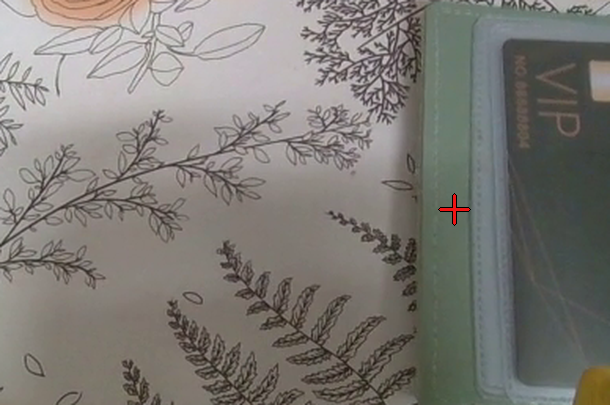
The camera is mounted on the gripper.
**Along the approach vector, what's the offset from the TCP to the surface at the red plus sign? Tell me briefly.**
66mm more.

